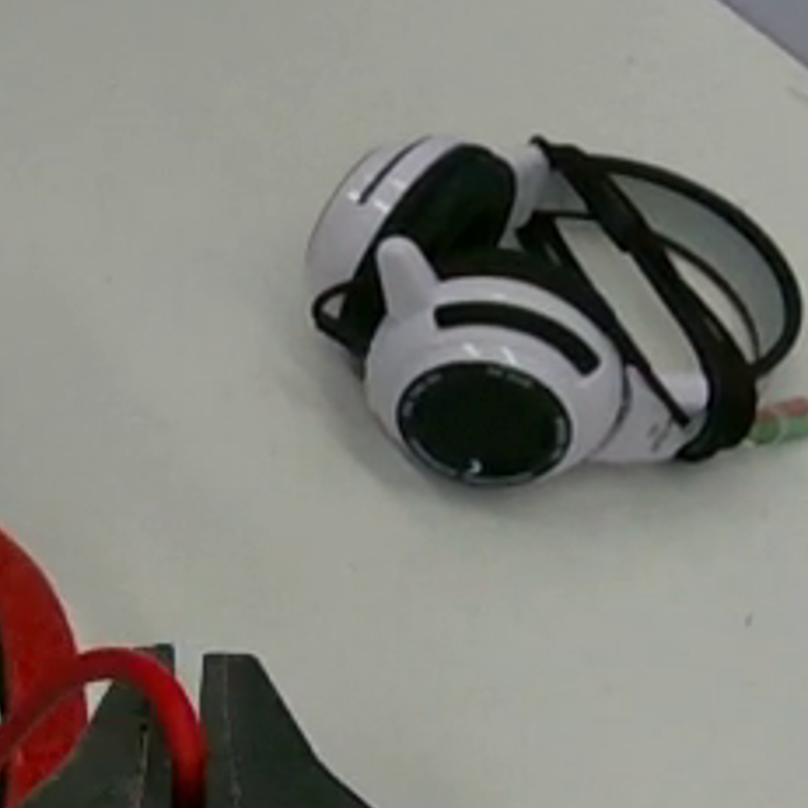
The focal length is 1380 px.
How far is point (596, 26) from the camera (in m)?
0.717
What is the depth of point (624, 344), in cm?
51.0
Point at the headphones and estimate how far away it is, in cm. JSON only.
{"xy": [501, 365], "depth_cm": 49.6}
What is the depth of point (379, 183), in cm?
53.2
